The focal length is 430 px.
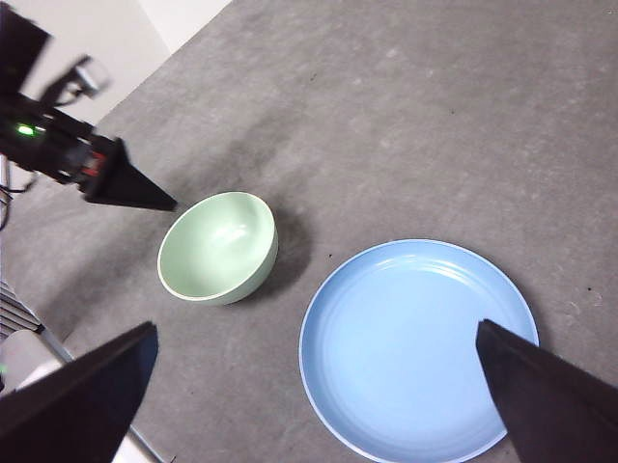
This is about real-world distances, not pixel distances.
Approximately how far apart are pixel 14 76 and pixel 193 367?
308 millimetres

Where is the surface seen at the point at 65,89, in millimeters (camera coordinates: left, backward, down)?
(232, -403, -130)

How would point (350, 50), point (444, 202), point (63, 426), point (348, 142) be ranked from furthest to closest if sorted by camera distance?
point (350, 50)
point (348, 142)
point (444, 202)
point (63, 426)

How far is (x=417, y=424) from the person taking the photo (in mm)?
351

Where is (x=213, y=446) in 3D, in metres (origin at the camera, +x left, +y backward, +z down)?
(0.093, -0.397, 0.196)

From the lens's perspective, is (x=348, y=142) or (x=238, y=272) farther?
(x=348, y=142)

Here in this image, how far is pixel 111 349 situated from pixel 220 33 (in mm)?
865

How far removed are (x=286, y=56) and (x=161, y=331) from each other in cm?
49.0

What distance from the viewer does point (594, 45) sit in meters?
0.539

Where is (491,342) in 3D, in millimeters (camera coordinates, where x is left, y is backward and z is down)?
(-44, -111, 29)

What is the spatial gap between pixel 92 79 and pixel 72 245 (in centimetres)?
30.1

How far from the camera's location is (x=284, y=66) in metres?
0.718

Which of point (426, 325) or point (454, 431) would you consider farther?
point (426, 325)

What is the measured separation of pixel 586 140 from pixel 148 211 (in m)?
0.548

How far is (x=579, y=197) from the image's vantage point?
0.431m

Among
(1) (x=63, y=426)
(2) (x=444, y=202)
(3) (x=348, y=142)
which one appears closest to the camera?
(1) (x=63, y=426)

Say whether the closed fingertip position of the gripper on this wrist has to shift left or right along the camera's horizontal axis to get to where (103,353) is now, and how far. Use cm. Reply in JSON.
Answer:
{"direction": "left", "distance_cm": 5.0}

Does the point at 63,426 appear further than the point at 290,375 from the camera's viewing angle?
No

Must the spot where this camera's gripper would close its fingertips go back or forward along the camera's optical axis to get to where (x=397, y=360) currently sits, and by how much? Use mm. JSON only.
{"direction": "forward", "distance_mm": 263}

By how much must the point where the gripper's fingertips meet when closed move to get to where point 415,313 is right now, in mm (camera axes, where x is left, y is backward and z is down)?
(-91, -284, 49)

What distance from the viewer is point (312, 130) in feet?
1.991

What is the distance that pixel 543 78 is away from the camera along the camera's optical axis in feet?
1.752

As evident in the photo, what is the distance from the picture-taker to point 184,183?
624 millimetres

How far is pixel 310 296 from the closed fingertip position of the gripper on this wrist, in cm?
33.5

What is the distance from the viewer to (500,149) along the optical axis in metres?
0.492

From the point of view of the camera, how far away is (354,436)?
0.350 m

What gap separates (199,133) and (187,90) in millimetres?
136
